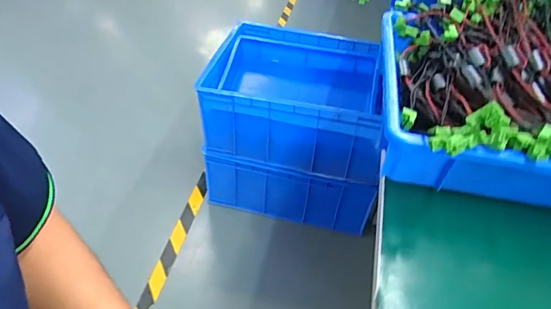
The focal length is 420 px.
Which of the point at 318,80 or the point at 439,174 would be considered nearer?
the point at 439,174

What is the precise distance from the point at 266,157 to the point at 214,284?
37.5 centimetres

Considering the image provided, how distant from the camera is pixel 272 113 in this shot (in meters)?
1.068

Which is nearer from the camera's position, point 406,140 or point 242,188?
point 406,140

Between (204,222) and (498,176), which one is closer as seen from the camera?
(498,176)

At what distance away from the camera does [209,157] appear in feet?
3.990

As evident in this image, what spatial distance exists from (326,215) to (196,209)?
412 mm

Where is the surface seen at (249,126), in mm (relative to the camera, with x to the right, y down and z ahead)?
(-70, -75, 1117)

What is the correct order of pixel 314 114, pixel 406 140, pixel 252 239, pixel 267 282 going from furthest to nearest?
pixel 252 239 → pixel 267 282 → pixel 314 114 → pixel 406 140

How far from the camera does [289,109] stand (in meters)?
1.041

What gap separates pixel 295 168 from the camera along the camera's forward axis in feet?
3.829

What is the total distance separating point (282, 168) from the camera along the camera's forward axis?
3.853 feet

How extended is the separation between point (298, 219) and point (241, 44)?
57.1cm

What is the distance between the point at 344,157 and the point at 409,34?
21.65 inches

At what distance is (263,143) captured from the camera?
1.141 m

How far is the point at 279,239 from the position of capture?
1.281 meters

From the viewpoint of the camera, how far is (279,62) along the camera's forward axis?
129.1 cm

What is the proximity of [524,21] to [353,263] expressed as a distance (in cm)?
81.6

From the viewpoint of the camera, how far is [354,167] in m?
1.122

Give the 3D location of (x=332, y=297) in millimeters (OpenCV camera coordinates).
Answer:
(149, 377, 1112)

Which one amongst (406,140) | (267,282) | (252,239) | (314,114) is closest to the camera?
(406,140)

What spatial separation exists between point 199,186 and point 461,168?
1056 millimetres

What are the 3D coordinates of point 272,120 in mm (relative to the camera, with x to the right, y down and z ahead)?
(-7, -87, 1094)
